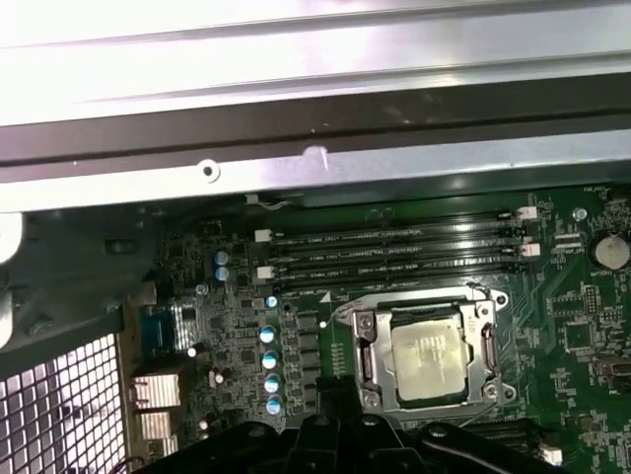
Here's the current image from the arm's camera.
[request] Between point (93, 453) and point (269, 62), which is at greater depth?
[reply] Point (269, 62).
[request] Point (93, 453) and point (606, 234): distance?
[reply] 29.0 centimetres.
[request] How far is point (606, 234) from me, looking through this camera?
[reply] 22.7 centimetres.
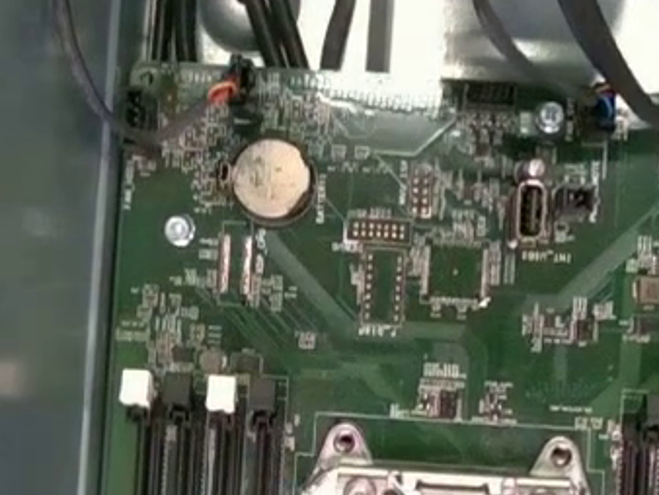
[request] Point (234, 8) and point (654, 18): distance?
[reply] 11.8 centimetres.
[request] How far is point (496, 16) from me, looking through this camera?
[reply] 21.9 centimetres.
